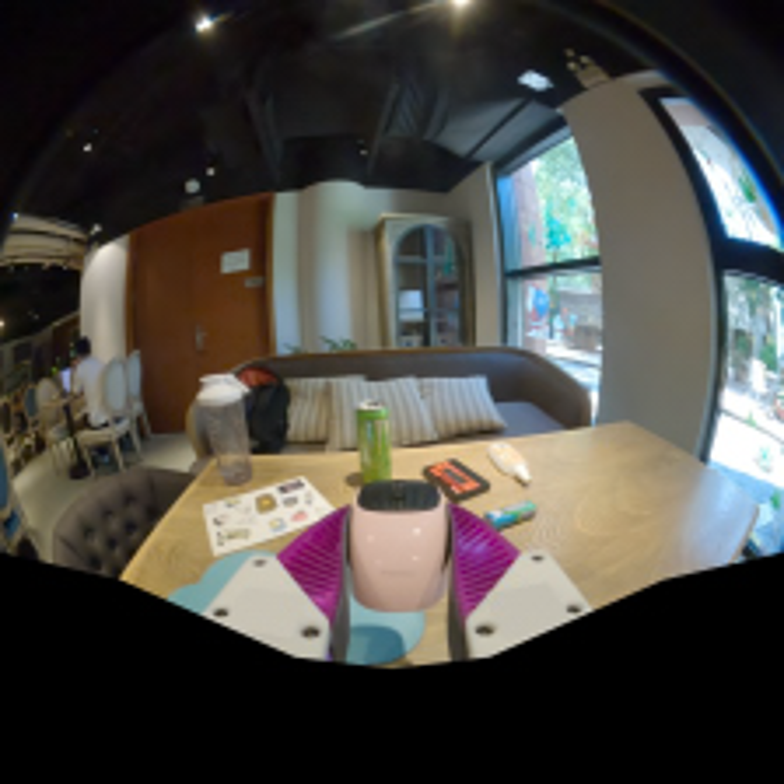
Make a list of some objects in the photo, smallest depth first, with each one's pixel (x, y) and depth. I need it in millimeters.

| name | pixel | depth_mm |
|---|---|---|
| light blue mat | [376, 638] | 232 |
| teal tube | [519, 512] | 404 |
| sticker sheet | [292, 505] | 478 |
| green beverage can | [372, 418] | 508 |
| black and orange cassette | [453, 477] | 528 |
| white glue bottle | [502, 456] | 584 |
| striped pillow | [411, 421] | 1277 |
| striped pillow | [456, 407] | 1341 |
| black backpack | [264, 404] | 1346 |
| striped pillow | [309, 397] | 1435 |
| brown leather sofa | [533, 393] | 1482 |

